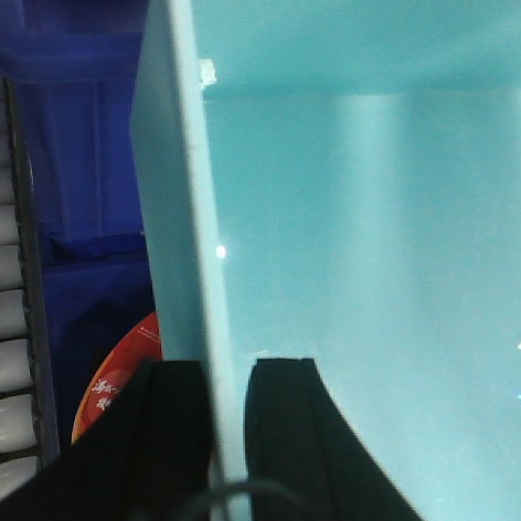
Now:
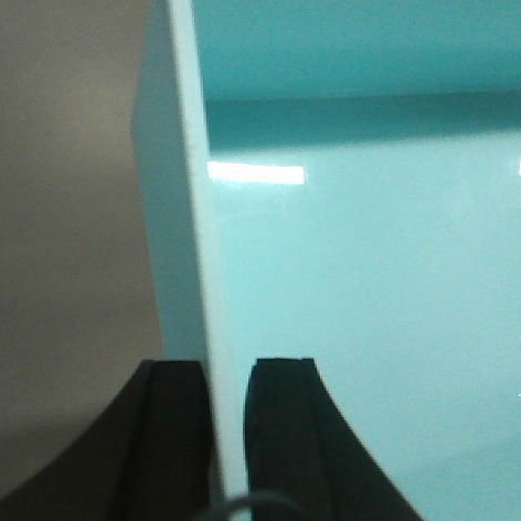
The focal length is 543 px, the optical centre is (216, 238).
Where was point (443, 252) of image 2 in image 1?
[437, 239]
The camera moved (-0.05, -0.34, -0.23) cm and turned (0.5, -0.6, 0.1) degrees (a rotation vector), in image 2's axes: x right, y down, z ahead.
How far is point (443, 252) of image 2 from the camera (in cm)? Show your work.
Match in image 1: (437, 239)
Lens distortion: small
Without the rotation = (437, 239) rotated by (-0.5, 0.6, -0.1) degrees = (444, 243)
Shift in y = 243 - 252 = -9 px, too small to triangulate
Estimated depth ≈ 23.0 cm
